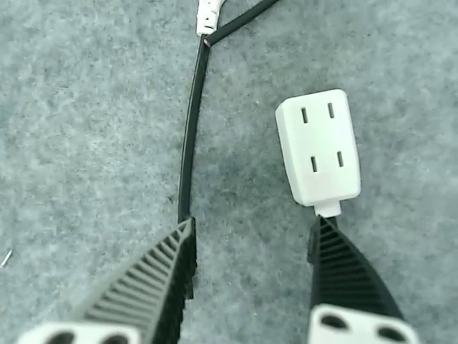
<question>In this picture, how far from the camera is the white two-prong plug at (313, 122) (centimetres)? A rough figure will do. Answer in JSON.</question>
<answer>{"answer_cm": 14}</answer>
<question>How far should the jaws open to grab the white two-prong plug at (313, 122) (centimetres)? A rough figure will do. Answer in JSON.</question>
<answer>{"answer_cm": 3}</answer>
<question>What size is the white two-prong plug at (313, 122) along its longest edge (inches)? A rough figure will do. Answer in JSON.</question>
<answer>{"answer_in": 2}</answer>
